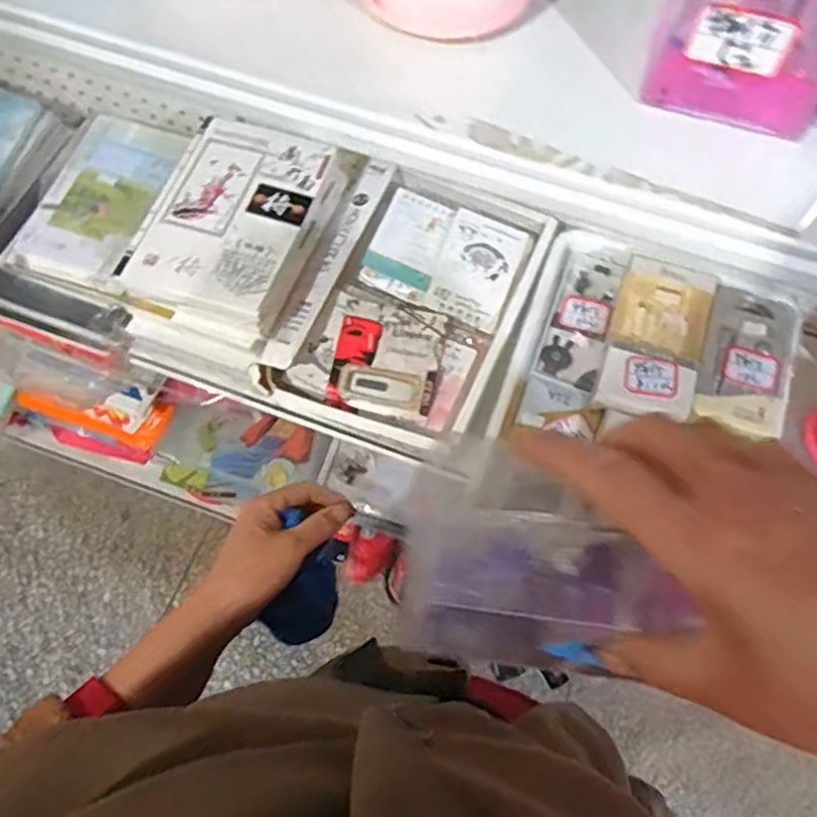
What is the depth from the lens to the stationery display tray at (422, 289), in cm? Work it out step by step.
Edges: (455, 186), (349, 430)
Actual span parallel to the image plane ≈ 26.1 cm
Apparent span = √((455 - 349)² + (430 - 186)²) = 266 px
Focal length ≈ 650 px
Depth = focal length · actual span / apparent span = 650 · 26.1 / 266 = 63.8 cm
